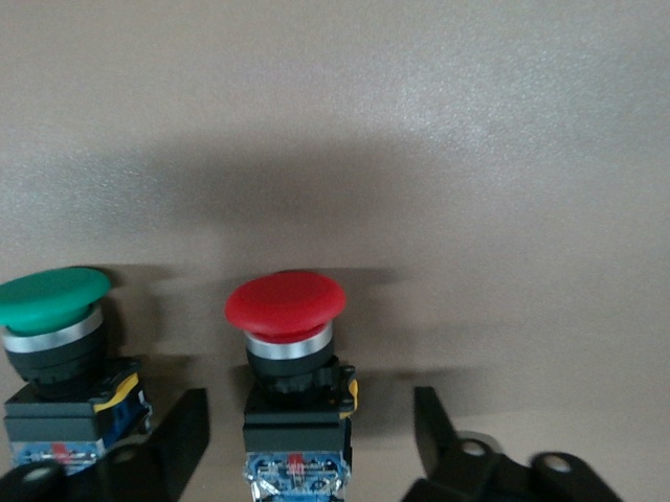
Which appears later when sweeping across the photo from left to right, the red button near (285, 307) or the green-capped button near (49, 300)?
the red button
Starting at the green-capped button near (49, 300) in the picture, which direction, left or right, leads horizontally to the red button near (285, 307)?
right
